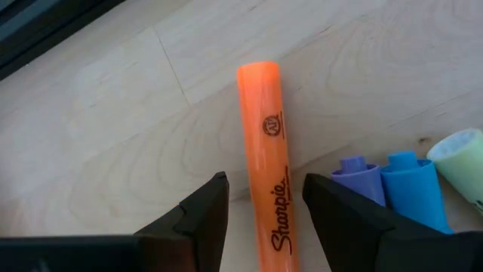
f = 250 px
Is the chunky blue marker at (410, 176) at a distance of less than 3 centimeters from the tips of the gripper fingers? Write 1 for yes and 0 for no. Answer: 0
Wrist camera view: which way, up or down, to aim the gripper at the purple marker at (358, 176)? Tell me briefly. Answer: The gripper should go up.
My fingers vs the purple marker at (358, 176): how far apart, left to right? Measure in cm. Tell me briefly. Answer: 3.2 centimeters right, roughly.
